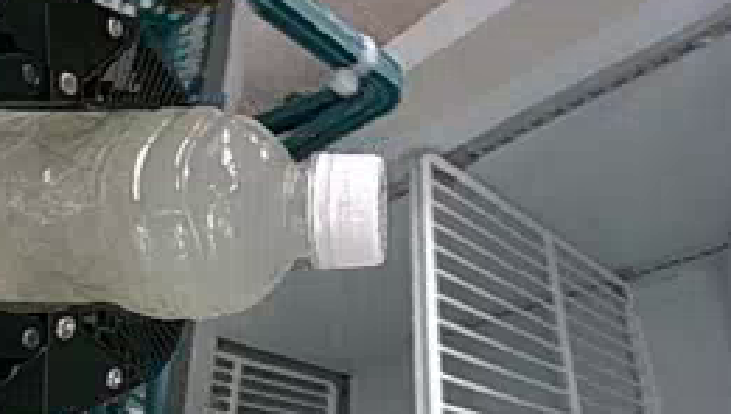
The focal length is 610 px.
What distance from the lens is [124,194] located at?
0.460ft

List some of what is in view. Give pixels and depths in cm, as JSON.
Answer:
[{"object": "white cap", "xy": [348, 208], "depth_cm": 15.6}]

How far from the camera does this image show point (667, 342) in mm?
589

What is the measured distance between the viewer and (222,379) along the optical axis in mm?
780

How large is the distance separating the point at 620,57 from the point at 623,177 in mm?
139

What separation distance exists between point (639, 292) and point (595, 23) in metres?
0.373

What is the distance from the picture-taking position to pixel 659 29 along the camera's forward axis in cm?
33.6

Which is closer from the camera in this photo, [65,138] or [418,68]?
[65,138]

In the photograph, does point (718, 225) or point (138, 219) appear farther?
point (718, 225)

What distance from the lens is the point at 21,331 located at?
12.1cm

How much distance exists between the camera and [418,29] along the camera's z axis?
1.252 feet

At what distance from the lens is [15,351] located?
0.119m

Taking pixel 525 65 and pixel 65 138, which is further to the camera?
pixel 525 65

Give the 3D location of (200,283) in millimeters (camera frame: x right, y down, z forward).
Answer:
(-40, 18, 147)

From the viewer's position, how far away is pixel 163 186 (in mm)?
142

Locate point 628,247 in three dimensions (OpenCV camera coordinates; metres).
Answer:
(0.249, 0.038, 0.567)

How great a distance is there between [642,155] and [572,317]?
22.5 centimetres

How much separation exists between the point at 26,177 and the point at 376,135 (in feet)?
0.975
